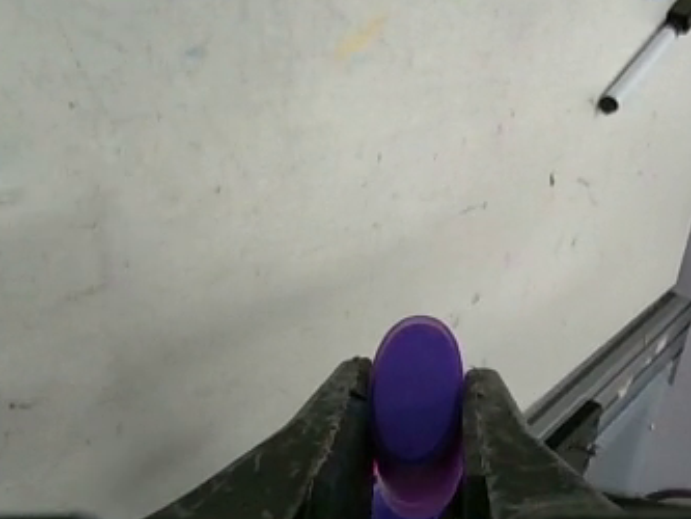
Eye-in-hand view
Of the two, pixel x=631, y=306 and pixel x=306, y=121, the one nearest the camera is pixel x=306, y=121.
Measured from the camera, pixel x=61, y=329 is 0.210 m away.
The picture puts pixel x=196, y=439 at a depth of 0.261 m.
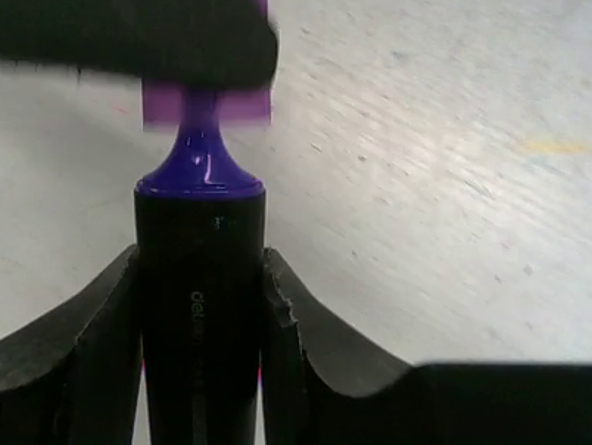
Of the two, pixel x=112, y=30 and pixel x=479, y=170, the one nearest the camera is pixel x=112, y=30.
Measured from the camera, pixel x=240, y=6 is 0.101 m away.
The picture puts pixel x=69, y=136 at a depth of 0.216 m.
